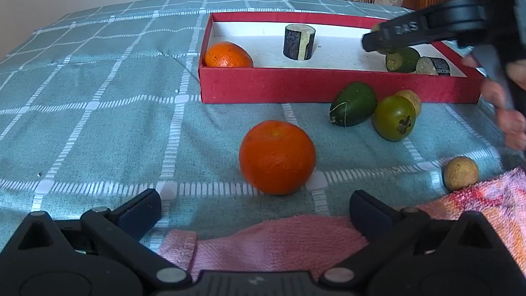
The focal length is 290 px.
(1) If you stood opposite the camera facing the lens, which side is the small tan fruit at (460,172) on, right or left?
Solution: Left
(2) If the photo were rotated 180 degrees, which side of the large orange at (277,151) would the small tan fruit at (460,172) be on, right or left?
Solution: Left
